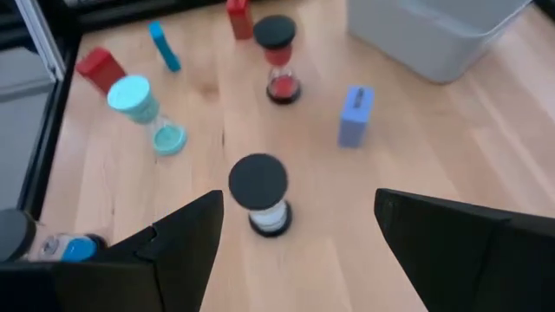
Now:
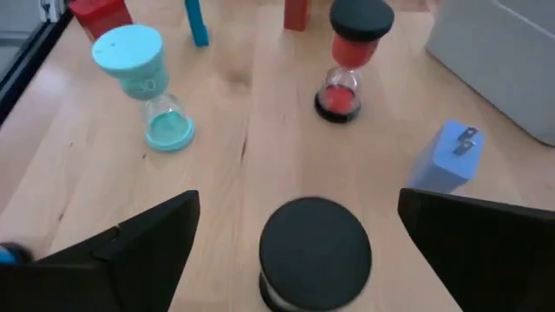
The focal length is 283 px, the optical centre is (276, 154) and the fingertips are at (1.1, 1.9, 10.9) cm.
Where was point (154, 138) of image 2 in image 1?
[159, 147]
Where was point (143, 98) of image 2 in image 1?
[145, 122]
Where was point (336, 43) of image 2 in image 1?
[265, 52]
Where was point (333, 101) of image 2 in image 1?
[277, 90]
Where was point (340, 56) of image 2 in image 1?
[271, 60]
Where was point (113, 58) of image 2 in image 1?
[121, 101]
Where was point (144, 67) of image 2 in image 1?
[142, 103]
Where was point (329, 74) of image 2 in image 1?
[270, 72]
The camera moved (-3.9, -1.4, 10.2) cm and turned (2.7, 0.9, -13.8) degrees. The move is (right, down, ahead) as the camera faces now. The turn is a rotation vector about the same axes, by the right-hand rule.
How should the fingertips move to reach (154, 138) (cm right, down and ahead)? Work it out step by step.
Same point in image 1: (159, 147)
Lens distortion: small
Without the rotation = (159, 147) rotated by (-2.7, -0.9, 13.8) degrees = (158, 132)
Parallax in y = 132 − 138 = -6 px, too small to triangulate
Depth ≈ 25.0 cm
Right of the camera = (x − centre x) × depth / focal length = (154 − 276) × 25.0 / 283 = -10.8 cm
Down from the camera = (y − centre y) × depth / focal length = (138 − 154) × 25.0 / 283 = -1.4 cm
From the fingertips = (right, down, depth) − fingertips = (-10.8, -1.4, 25.0) − (1.1, 1.9, 10.9) = (-11.9, -3.3, 14.1) cm
Between the fingers? no
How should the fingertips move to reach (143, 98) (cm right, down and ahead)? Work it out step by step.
Same point in image 1: (145, 122)
Lens distortion: small
Without the rotation = (145, 122) rotated by (-2.7, -0.9, 13.8) degrees = (150, 104)
Parallax in x = 150 − 143 = 7 px, too small to triangulate
Depth ≈ 20.1 cm
Right of the camera = (x − centre x) × depth / focal length = (143 − 276) × 20.1 / 283 = -9.4 cm
Down from the camera = (y − centre y) × depth / focal length = (98 − 154) × 20.1 / 283 = -4.0 cm
From the fingertips = (right, down, depth) − fingertips = (-9.4, -4.0, 20.1) − (1.1, 1.9, 10.9) = (-10.5, -5.9, 9.2) cm
Between the fingers? no
